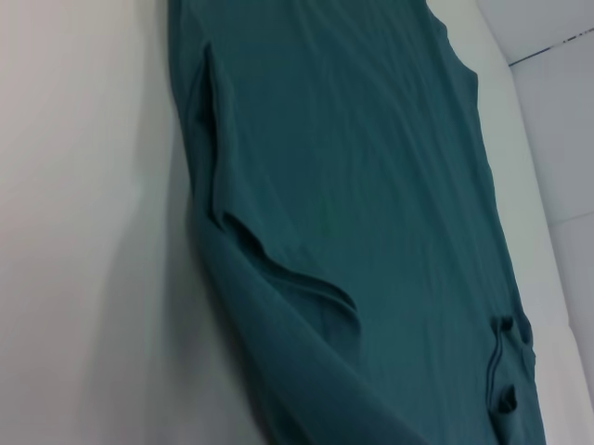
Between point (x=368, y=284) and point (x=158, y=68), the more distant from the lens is point (x=368, y=284).
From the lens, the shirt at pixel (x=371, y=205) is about 15.0 inches away.
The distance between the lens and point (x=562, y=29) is 44.6 inches.
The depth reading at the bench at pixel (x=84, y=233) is 7.2 inches.
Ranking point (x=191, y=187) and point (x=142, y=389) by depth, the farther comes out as point (x=191, y=187).
